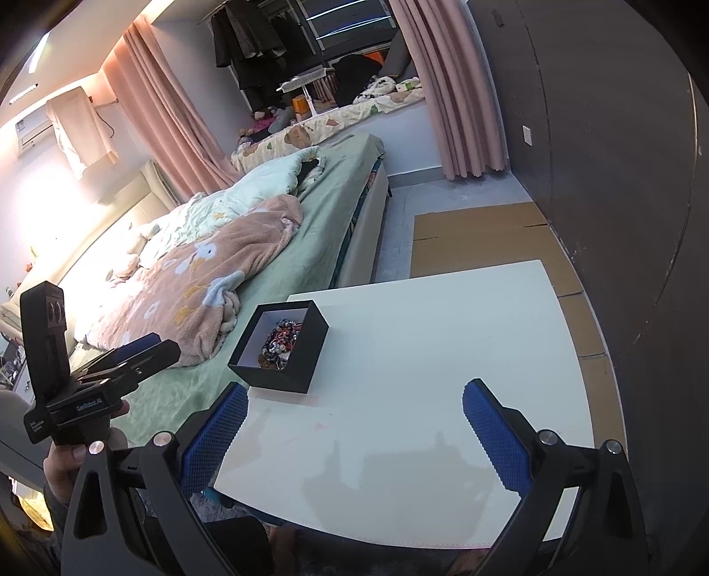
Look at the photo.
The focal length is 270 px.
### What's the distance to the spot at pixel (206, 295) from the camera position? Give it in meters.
0.523m.

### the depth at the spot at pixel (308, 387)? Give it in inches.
13.9in.

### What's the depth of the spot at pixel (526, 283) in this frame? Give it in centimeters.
33.0cm.

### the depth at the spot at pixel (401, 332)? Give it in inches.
14.3in.

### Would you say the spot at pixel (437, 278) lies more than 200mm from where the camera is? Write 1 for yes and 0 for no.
1

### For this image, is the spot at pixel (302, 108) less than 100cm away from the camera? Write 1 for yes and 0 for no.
0

